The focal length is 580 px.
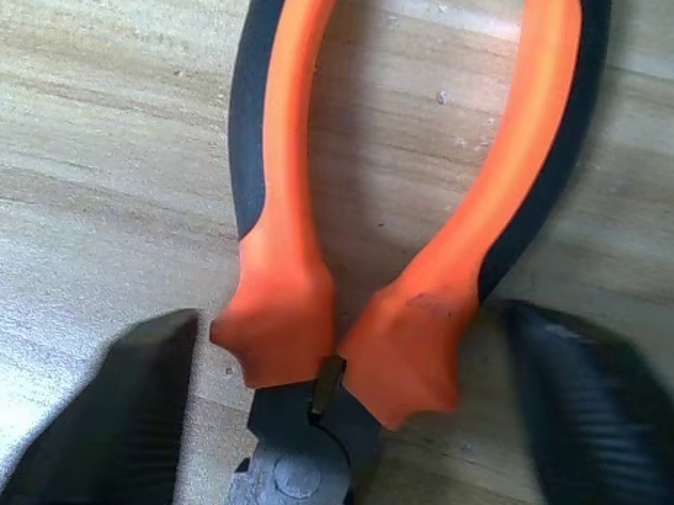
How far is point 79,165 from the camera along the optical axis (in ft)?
0.38

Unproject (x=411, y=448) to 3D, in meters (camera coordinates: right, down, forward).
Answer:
(0.014, 0.037, 0.106)

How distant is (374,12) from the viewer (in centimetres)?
11.0

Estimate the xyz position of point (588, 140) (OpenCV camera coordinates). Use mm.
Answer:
(46, -20, 109)

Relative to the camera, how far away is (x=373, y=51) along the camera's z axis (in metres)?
0.11

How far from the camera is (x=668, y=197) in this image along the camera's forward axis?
0.11 metres

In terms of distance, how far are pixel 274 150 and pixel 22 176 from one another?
0.06 meters

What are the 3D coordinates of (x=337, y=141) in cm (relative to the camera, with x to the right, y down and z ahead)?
(0.0, -2.1, 11.0)

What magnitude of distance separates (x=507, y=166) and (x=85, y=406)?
71 mm

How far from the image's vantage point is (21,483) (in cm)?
5.8

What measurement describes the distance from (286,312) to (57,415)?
3.8cm

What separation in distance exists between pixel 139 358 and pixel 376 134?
0.06m

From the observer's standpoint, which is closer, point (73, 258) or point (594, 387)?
point (594, 387)

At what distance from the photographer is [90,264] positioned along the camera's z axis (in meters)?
0.11

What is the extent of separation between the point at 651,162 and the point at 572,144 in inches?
0.98

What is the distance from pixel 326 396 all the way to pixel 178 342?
2.6 cm

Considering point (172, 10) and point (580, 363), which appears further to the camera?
point (172, 10)

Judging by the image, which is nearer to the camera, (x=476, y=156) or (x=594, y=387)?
(x=594, y=387)

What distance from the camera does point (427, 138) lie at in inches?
4.32

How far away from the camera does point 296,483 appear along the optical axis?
0.09 metres

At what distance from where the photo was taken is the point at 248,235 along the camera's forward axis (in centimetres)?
9.5
